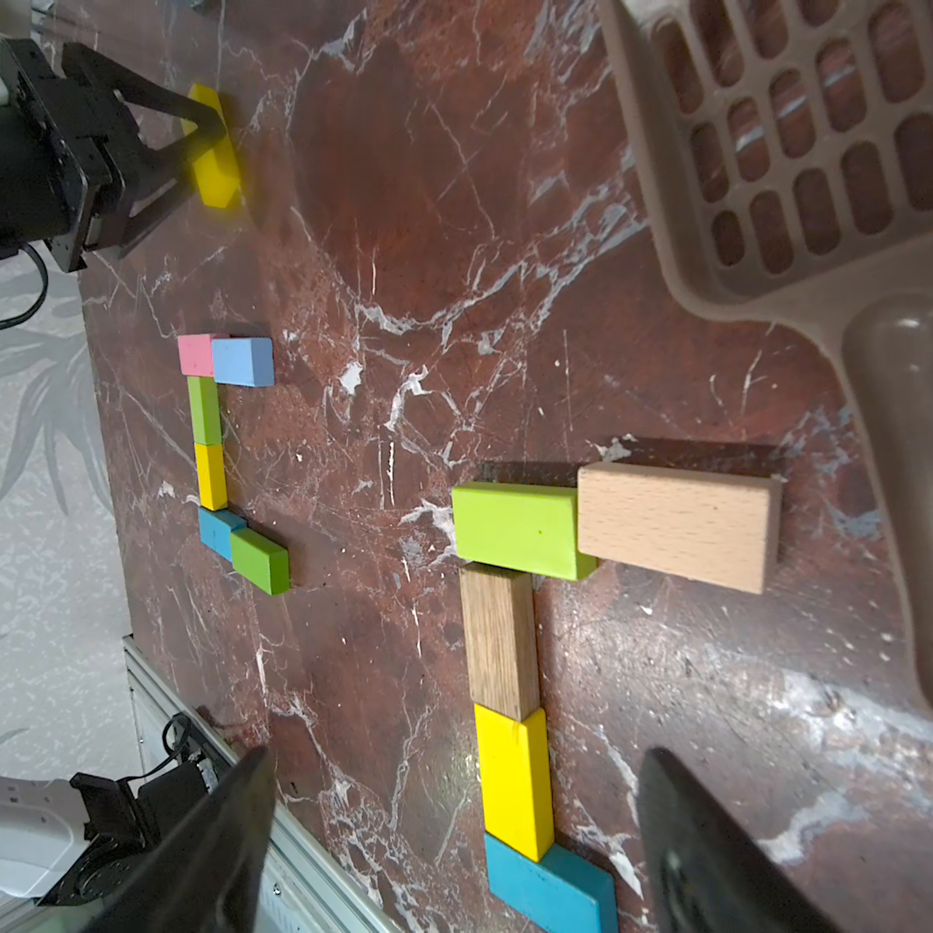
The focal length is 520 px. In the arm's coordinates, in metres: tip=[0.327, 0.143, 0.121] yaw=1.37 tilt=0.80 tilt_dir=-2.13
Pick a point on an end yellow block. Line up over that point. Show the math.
End yellow block: at (509, 743)
Spot straight below the gripper: (695, 575)
Gap right in the image: about -0.065 m
Gap up in the image: about -0.088 m
Image right, in the arm's axes = (cos(yaw), sin(yaw)) = (cos(1.37), sin(1.37)) = (0.199, 0.980)
Image up, in the arm's axes = (-sin(yaw), cos(yaw)) = (-0.980, 0.199)
Move = gap right * image right + gap up * image up = -0.065 * (0.199, 0.980) + (-0.088) * (-0.980, 0.199) = (0.073, -0.081) m
New position = tip + move = (0.327, 0.143) + (0.073, -0.081) = (0.400, 0.062) m
Distance to move = sqrt(0.073^2 + (-0.081)^2) = 0.109 m
Already lined up (within 0.02 m)? 0.109 >= 0.02, so no
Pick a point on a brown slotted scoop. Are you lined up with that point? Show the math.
Brown slotted scoop: at (857, 144)
Spot straight below the gripper: (695, 575)
Gap right in the image: about 0.028 m
Gap up in the image: about 0.116 m
Image right, in the arm's axes = (cos(yaw), sin(yaw)) = (cos(1.37), sin(1.37)) = (0.199, 0.980)
Image up, in the arm's axes = (-sin(yaw), cos(yaw)) = (-0.980, 0.199)
Move = gap right * image right + gap up * image up = 0.028 * (0.199, 0.980) + 0.116 * (-0.980, 0.199) = (-0.108, 0.051) m
New position = tip + move = (0.327, 0.143) + (-0.108, 0.051) = (0.219, 0.194) m
Distance to move = sqrt((-0.108)^2 + 0.051^2) = 0.119 m
Lined up (within 0.02 m)? 0.119 >= 0.02, so no
